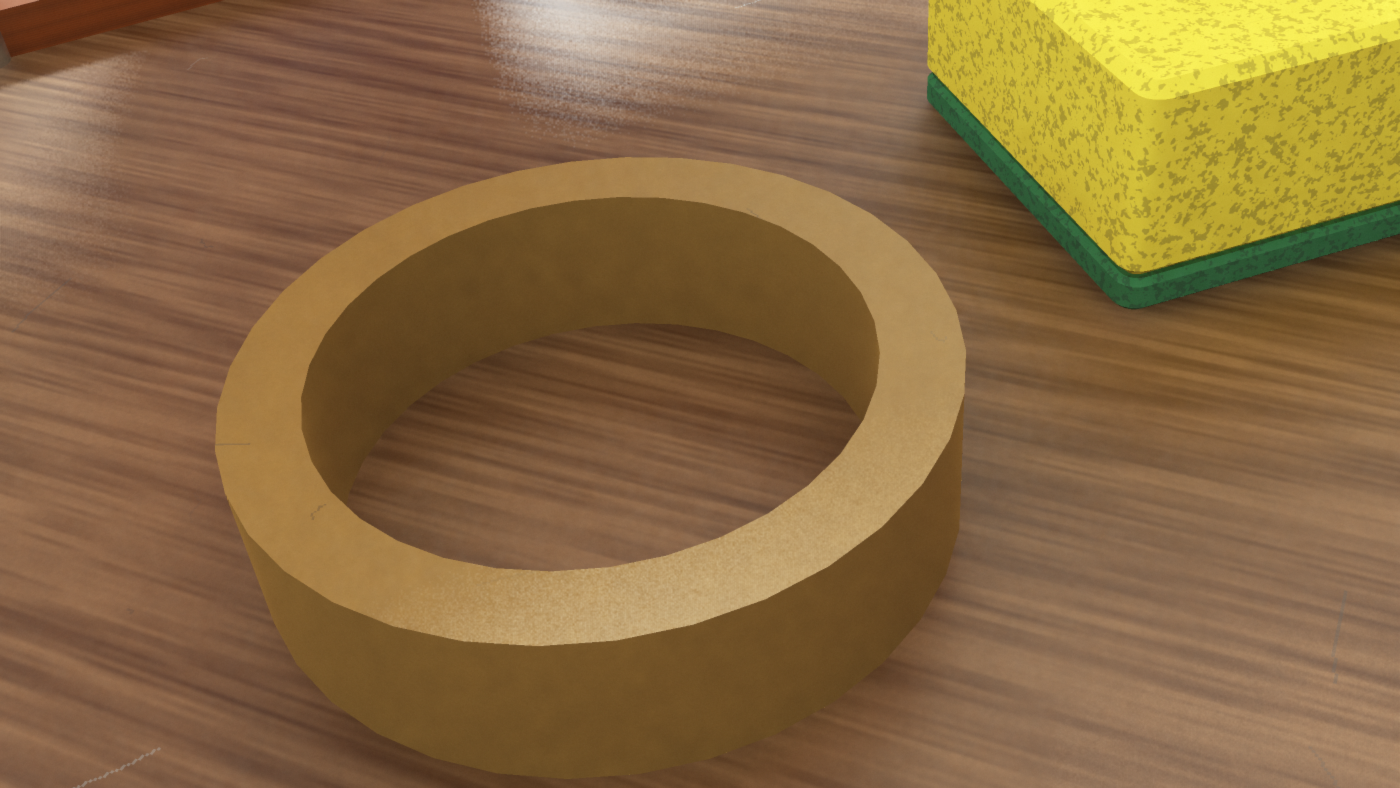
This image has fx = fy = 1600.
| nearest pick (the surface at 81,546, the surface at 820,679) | the surface at 820,679 |
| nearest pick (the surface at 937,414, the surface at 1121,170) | the surface at 937,414 |
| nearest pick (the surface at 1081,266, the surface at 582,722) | the surface at 582,722 |
